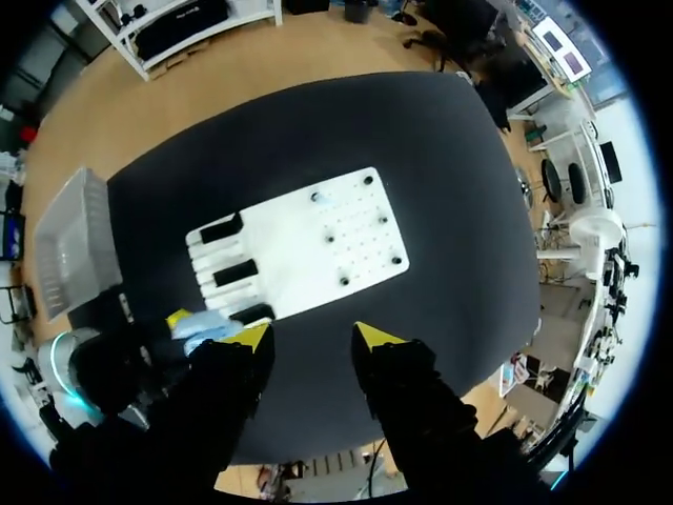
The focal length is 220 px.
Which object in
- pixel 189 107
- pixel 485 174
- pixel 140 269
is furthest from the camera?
pixel 189 107

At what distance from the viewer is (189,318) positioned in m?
0.140

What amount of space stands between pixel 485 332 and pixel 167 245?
0.591 metres

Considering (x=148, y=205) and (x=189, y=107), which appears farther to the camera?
(x=189, y=107)

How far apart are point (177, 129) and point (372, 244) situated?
1415 mm

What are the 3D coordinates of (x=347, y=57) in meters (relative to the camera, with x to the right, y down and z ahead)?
(0.173, -1.279, 1.102)

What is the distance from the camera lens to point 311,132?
1.022 feet

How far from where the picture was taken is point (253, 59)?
42.24 inches

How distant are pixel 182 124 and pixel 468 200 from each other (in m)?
1.496

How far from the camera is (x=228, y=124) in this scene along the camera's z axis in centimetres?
30.3

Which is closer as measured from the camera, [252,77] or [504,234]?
[504,234]

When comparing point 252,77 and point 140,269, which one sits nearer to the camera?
point 140,269

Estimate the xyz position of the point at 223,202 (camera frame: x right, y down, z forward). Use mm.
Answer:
(-144, -63, 299)

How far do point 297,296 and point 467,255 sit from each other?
290 mm

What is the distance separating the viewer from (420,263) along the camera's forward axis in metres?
0.317

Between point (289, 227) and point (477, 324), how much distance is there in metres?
0.380

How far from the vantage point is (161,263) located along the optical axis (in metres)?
0.288

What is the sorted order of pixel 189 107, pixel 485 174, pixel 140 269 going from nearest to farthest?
1. pixel 140 269
2. pixel 485 174
3. pixel 189 107

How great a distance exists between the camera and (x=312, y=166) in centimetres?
31.0

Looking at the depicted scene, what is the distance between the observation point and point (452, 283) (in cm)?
32.1

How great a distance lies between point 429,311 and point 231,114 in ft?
1.506

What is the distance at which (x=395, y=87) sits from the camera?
0.325m

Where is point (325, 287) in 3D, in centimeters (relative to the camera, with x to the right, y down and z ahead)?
(0.5, 5.7, 30.0)
